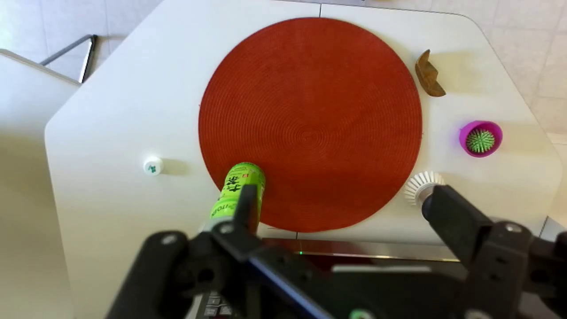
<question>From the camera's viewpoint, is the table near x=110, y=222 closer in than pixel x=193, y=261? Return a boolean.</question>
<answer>False</answer>
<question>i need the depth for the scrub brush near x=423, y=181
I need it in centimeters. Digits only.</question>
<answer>56.8</answer>
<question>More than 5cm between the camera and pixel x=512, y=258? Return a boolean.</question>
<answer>True</answer>
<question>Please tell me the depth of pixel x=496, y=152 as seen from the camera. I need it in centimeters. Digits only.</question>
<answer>56.0</answer>
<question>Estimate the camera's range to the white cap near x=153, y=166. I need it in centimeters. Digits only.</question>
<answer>56.3</answer>
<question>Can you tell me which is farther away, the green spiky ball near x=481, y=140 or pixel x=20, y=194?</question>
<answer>pixel x=20, y=194</answer>
